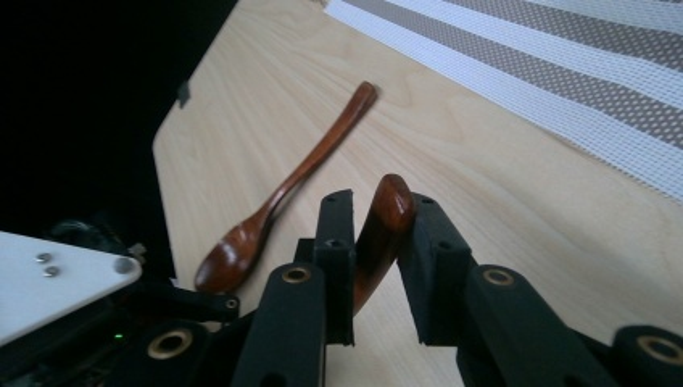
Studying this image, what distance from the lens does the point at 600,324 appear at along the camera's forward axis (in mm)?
113

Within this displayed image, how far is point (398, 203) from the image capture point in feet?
0.296

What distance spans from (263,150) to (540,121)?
7.89 inches

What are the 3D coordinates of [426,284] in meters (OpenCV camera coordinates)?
(0.018, 0.020, 0.076)

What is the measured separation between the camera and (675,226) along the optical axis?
4.27 inches

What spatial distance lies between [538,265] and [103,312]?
0.611 feet

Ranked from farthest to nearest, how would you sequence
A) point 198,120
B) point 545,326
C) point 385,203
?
point 198,120, point 385,203, point 545,326

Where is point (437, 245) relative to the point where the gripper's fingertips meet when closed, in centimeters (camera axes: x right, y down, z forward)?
(1.2, 0.5, -3.8)

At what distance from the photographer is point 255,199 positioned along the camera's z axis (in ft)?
0.878

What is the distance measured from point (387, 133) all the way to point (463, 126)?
4.5cm

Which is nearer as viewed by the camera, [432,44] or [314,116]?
[432,44]

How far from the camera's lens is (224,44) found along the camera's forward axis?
41.7 cm

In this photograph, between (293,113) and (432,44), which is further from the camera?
(293,113)

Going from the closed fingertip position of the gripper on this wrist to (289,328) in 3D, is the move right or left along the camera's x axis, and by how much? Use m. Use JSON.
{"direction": "left", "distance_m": 0.017}

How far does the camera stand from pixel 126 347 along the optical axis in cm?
17.4

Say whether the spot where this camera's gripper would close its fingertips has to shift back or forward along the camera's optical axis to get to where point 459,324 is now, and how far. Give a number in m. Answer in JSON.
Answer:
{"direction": "back", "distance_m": 0.038}

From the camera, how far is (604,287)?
115 millimetres

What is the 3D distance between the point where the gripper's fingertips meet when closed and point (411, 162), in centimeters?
7.9

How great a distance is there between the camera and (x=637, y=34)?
132 millimetres

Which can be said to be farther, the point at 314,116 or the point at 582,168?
the point at 314,116

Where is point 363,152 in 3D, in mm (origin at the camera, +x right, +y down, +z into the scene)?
(13, -24, 208)

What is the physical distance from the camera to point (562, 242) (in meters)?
0.127

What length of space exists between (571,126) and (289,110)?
196 millimetres

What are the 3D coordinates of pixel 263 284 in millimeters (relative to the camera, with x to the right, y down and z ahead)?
(-51, 60, 229)

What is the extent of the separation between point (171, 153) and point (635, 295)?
1.417 ft

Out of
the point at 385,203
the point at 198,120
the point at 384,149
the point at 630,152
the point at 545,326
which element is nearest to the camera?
the point at 545,326

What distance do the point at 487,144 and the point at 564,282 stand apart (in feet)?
0.215
